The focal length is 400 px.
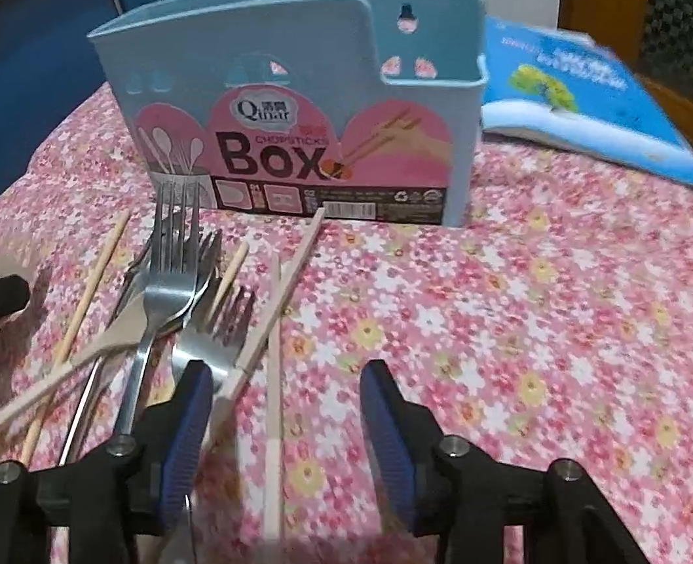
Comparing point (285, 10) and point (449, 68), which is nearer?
point (285, 10)

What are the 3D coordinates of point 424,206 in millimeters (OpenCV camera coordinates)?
(38, -36, 192)

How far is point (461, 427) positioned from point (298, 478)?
0.196 ft

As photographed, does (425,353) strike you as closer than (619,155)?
Yes

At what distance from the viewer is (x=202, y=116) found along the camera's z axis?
0.17m

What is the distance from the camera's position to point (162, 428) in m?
0.08

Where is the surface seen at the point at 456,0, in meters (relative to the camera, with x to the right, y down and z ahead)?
(0.059, -0.132, 0.154)

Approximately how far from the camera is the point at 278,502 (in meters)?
0.12

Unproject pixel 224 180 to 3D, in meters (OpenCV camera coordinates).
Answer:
(-0.062, -0.053, 0.198)

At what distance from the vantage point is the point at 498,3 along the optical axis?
3.619 ft

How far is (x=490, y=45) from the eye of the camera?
317 millimetres

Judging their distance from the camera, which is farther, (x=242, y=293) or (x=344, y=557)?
(x=242, y=293)

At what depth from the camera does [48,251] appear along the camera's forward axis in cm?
20.2

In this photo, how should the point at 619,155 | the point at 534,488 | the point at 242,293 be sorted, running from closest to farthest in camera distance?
the point at 534,488 → the point at 242,293 → the point at 619,155

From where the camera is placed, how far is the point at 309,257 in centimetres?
18.6

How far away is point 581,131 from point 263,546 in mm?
290

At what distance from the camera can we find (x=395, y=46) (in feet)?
0.60

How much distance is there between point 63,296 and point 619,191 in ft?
1.10

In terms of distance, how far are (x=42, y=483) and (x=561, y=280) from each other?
0.660 feet

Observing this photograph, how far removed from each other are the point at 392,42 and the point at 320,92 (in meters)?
0.07

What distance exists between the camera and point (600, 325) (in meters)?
0.15

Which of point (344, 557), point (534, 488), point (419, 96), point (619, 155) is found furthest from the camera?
point (619, 155)

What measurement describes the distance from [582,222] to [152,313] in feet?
0.76
